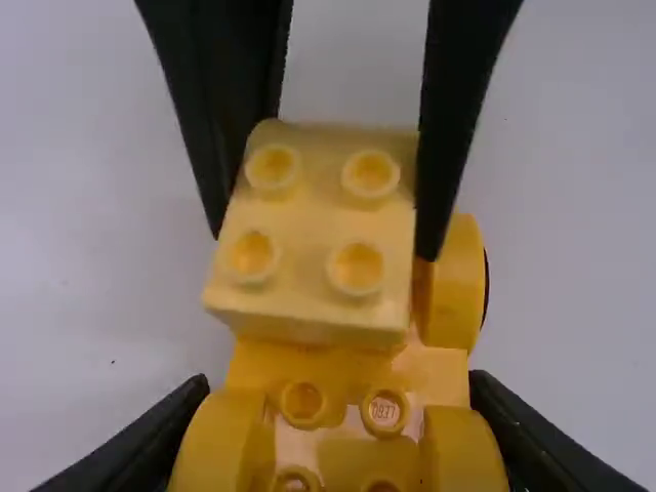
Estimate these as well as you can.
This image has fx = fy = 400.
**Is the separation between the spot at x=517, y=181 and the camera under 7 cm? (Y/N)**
N.

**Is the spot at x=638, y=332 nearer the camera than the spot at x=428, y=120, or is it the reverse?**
The spot at x=428, y=120.

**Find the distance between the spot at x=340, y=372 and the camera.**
8.1 cm.

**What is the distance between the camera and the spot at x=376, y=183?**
7.3 cm.

